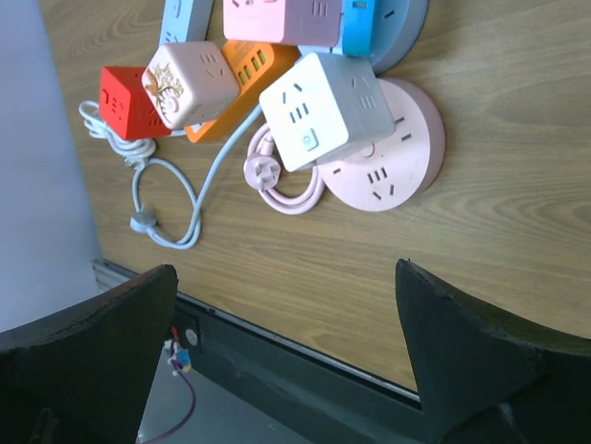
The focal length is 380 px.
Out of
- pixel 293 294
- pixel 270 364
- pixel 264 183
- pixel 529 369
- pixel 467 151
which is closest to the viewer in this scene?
pixel 529 369

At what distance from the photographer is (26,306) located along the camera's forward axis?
2.450ft

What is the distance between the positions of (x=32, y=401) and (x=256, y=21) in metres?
0.238

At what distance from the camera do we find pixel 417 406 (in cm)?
35.4

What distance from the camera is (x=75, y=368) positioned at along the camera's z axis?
0.082m

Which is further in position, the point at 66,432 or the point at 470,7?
the point at 470,7

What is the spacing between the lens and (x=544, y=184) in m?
0.239

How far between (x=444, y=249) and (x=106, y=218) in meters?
0.637

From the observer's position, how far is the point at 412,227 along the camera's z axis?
12.19 inches

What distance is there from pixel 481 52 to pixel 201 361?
566mm

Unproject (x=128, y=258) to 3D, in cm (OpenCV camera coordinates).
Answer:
(-31.1, 6.8, 70.5)

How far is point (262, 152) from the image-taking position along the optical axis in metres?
0.366

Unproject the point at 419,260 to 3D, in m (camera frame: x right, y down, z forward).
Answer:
(0.103, 0.032, 0.313)

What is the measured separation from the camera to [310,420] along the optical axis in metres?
0.463

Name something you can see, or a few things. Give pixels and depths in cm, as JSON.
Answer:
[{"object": "black rail", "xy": [306, 354], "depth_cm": 44.1}, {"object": "white cube plug", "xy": [320, 113], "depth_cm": 23.1}, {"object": "round pink socket", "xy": [397, 161], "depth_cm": 26.9}, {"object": "beige cube", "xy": [186, 82], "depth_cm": 30.8}]

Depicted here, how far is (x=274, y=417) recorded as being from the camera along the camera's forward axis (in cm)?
51.4

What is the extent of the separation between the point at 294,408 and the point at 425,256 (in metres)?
0.288

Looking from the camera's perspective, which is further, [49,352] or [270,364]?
[270,364]
